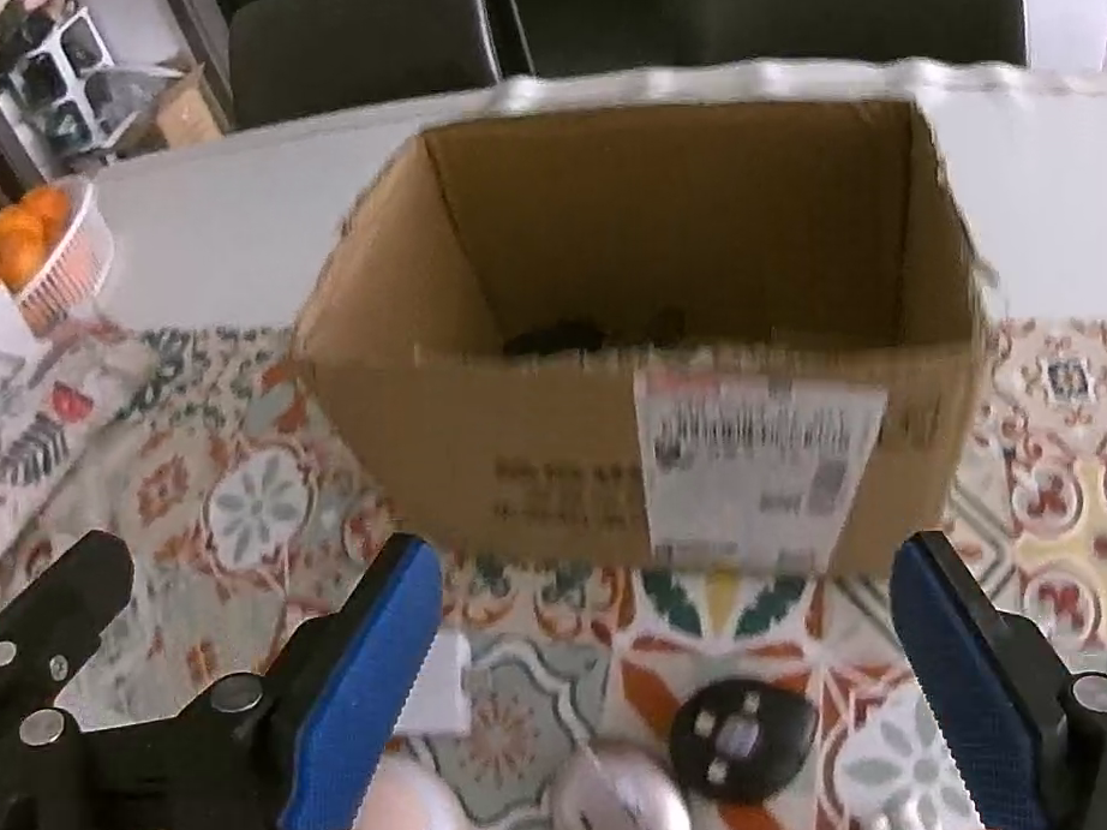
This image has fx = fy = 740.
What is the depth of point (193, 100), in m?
1.583
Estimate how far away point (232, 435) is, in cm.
42.7
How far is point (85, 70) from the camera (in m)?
1.431
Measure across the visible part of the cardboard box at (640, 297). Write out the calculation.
Actual size: about 19.8 cm
Edge pixels: (640, 106), (640, 566)
Apparent size = 566 - 106 = 460 px
